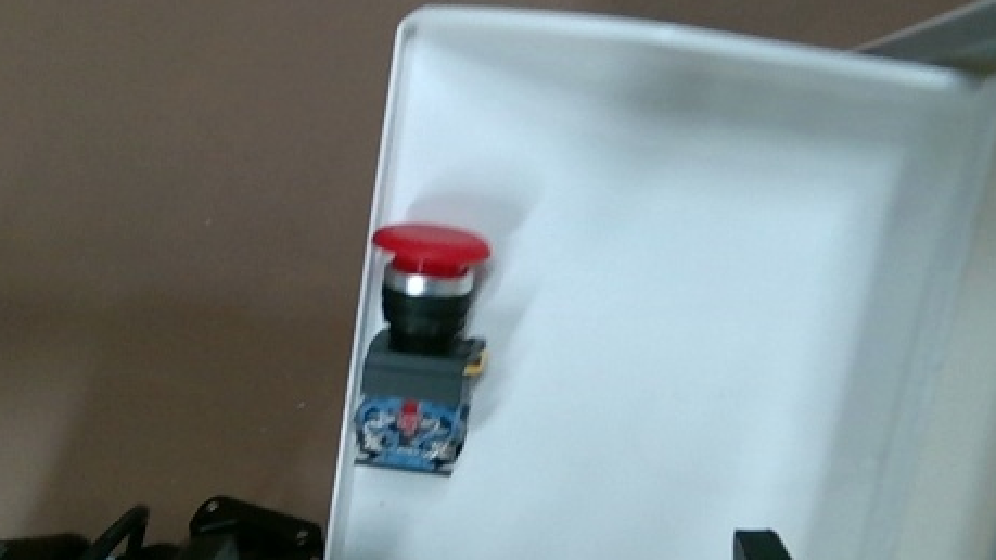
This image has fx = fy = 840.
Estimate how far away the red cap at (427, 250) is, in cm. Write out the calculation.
Real size ≈ 3.2 cm
Edge pixels: (385, 250), (489, 250)
Apparent size = 489 − 385 = 104 px
Distance from the camera = focal length × real size ÷ apparent size = 840 × 3.2 ÷ 104 = 25.8 cm
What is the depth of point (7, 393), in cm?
45.9
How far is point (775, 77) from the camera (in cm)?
24.5
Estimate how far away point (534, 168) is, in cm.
27.3
